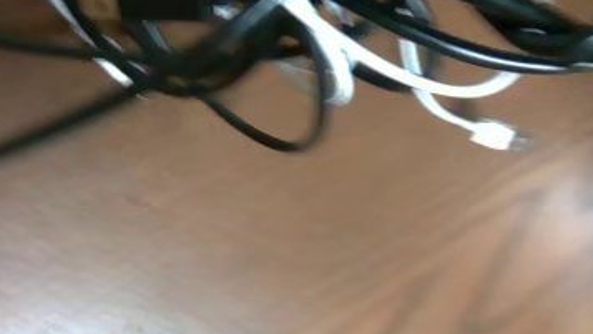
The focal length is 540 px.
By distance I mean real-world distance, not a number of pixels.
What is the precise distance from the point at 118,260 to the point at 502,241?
0.761 feet

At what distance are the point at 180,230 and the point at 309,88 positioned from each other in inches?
3.37

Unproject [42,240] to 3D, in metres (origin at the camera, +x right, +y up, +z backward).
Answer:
(-0.085, -0.025, -0.192)

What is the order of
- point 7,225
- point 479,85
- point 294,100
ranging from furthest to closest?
point 479,85, point 294,100, point 7,225

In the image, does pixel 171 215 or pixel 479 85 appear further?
pixel 479 85

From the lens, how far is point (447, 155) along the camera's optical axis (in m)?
0.30

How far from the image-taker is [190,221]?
0.722 ft

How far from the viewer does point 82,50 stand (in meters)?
0.20

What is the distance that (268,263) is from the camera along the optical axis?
9.39 inches

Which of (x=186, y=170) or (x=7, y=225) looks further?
(x=186, y=170)

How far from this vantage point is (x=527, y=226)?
0.34 meters

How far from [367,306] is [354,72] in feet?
0.38

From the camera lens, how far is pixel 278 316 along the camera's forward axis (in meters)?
0.24

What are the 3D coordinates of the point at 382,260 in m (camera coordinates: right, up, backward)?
(0.045, -0.048, -0.275)

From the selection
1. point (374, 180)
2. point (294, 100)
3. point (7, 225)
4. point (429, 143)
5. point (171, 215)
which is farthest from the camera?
point (429, 143)

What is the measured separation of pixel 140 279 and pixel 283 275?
62 mm

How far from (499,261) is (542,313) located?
0.07 m

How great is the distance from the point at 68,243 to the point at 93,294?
0.02m

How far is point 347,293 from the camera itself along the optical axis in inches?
10.35

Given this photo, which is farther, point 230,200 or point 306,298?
point 306,298

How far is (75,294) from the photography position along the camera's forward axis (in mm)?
198

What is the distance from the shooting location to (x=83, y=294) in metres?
0.20

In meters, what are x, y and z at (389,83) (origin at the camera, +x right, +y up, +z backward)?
(0.048, 0.042, -0.274)
